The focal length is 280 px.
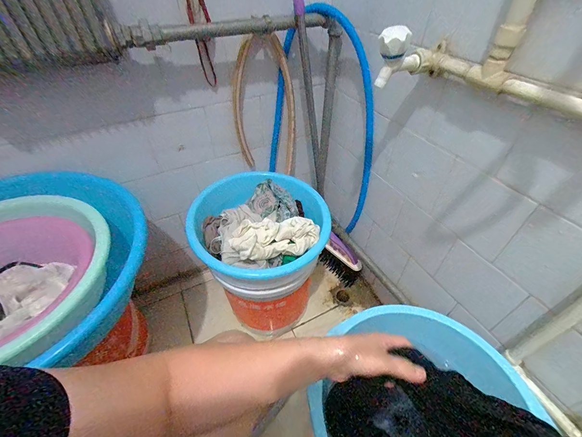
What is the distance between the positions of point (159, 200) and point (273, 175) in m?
0.346

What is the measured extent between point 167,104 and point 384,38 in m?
0.495

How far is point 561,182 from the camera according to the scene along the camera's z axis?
1.269 feet

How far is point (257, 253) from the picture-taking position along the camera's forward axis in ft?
1.937

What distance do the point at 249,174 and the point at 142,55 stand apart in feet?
1.141

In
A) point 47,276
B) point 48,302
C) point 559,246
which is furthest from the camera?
point 47,276

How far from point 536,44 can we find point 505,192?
0.212 m

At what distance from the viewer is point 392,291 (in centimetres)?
83.4

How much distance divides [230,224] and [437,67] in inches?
19.82

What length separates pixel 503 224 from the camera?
0.480 metres

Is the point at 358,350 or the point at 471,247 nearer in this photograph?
the point at 358,350

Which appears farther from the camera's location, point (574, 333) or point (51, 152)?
point (51, 152)

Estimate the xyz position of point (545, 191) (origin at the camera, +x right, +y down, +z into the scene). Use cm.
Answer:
(37.6, -3.9, 40.7)

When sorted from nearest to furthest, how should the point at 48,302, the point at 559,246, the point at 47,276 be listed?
the point at 559,246 < the point at 48,302 < the point at 47,276

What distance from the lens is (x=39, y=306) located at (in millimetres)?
483

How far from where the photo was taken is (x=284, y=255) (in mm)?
626

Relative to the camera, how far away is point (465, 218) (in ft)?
1.777

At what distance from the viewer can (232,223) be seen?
25.26 inches

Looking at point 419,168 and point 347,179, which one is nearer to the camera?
point 419,168

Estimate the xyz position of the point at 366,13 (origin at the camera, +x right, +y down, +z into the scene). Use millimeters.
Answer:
(190, -517, 696)

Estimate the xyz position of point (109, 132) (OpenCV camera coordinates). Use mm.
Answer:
(-411, -195, 624)

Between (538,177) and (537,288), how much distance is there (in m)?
0.193

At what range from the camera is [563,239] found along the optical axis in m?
0.407
